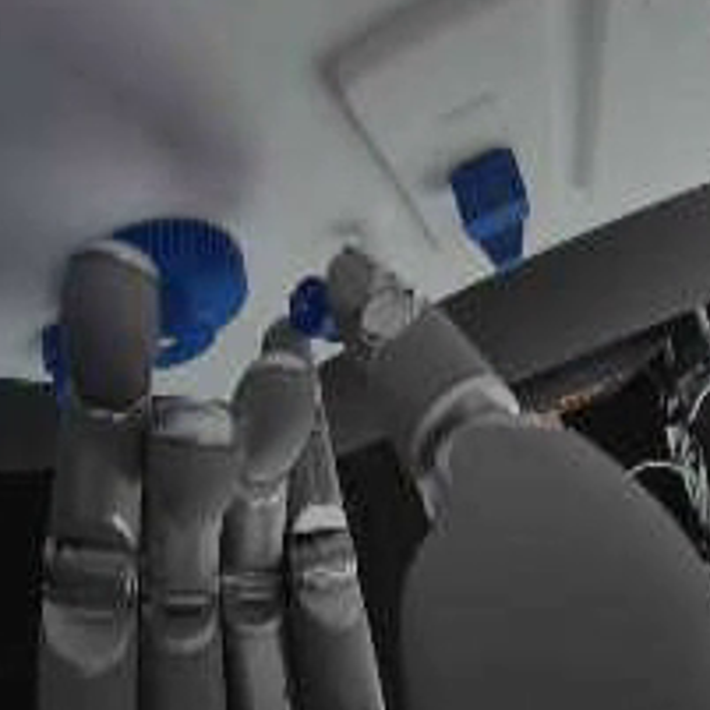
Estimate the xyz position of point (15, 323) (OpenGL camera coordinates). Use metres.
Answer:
(-0.115, 0.013, -0.140)

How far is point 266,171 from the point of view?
13.4cm

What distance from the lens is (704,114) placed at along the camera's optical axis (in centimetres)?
15.3

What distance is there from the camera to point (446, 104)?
12.2 cm

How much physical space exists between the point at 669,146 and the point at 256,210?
16.8 cm

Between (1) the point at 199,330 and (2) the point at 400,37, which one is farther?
(1) the point at 199,330

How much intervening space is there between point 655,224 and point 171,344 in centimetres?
27.9

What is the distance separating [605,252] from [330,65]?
24.7 centimetres

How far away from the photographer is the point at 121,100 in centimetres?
9.6

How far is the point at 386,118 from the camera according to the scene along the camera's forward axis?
12.1 cm

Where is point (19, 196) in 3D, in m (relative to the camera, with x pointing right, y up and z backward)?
(-0.084, 0.035, -0.103)

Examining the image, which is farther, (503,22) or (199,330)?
(199,330)

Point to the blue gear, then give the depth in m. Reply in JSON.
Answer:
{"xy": [185, 277], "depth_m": 0.139}

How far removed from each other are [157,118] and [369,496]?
62.25 inches

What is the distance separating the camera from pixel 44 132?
0.304ft

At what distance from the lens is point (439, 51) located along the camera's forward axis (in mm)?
107

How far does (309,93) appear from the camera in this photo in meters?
0.115

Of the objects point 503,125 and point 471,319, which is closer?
point 503,125
